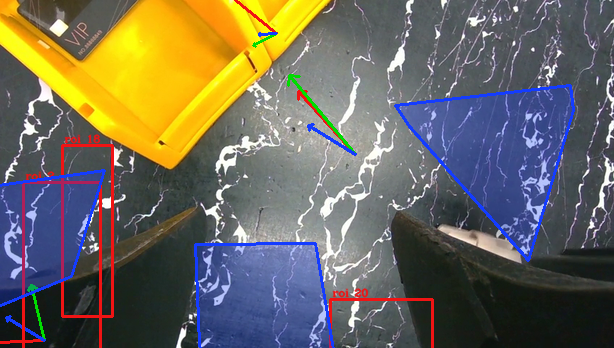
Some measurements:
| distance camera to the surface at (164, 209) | 27 cm |
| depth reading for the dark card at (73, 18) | 24 cm |
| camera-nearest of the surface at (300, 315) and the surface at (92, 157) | The surface at (92, 157) |
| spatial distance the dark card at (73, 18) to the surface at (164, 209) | 17 cm |
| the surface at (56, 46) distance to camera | 24 cm |
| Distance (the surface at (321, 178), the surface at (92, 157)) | 20 cm |
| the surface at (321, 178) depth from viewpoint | 30 cm |
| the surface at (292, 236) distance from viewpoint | 30 cm |
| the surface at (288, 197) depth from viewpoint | 30 cm |
